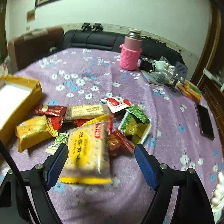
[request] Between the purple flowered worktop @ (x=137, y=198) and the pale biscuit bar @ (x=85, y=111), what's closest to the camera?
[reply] the purple flowered worktop
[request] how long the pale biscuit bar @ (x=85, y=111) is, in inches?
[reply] 3.5 inches
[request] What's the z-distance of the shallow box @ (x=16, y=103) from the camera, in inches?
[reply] 8.6 inches
